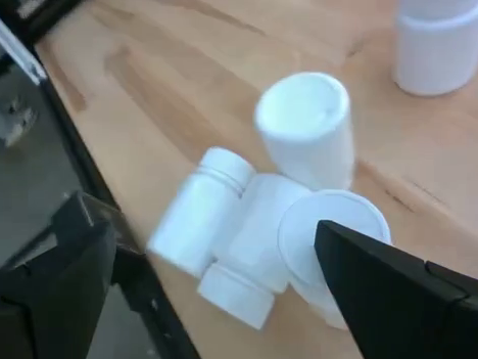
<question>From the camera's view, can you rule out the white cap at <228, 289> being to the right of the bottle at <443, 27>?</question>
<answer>yes</answer>
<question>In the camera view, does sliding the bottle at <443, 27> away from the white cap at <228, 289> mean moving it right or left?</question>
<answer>right</answer>
